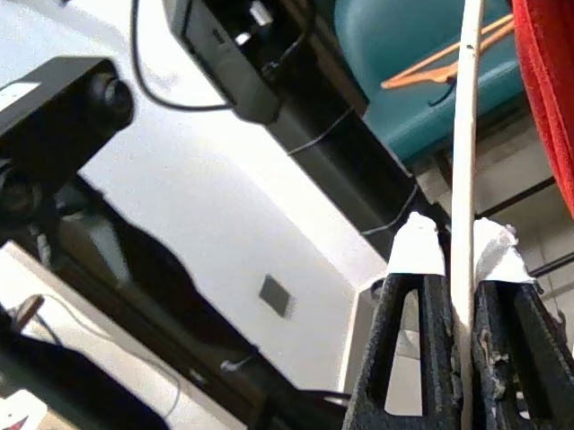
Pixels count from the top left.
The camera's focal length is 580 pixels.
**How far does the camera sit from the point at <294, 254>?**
About 167.7 centimetres.

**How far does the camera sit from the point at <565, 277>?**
About 133.1 centimetres.

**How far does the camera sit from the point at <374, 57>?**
About 140.8 centimetres.

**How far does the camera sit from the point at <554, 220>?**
About 153.2 centimetres.

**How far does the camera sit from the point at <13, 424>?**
About 190.1 centimetres.

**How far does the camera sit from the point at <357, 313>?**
About 174.9 centimetres.

